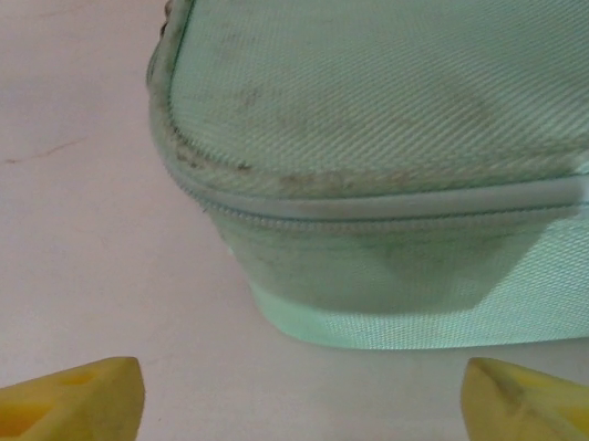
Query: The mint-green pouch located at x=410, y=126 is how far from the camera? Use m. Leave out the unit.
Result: 0.090
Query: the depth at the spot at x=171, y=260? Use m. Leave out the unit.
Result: 0.189
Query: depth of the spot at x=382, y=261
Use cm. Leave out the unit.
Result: 10.3
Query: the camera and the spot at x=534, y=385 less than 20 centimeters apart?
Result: Yes.
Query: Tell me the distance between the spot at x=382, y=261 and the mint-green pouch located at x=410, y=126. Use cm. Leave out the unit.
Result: 3.2
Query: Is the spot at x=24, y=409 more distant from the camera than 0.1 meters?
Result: No.
